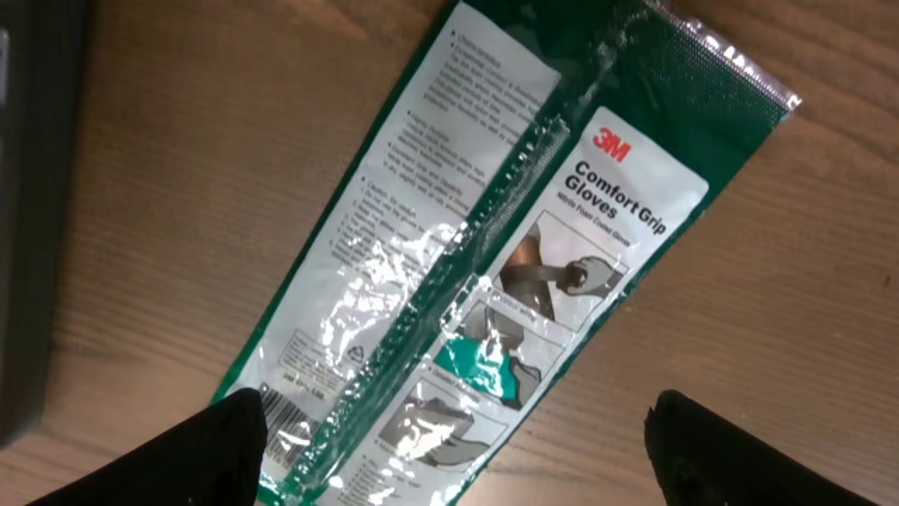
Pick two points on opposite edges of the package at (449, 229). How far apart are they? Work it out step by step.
Actual size ≈ 13.8 cm
Endpoints: (359, 152), (584, 345)
Size in pixels = √((584 − 359)² + (345 − 152)²) = 296 px
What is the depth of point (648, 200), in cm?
19.6
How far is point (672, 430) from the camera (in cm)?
8.4
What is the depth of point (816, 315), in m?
0.214
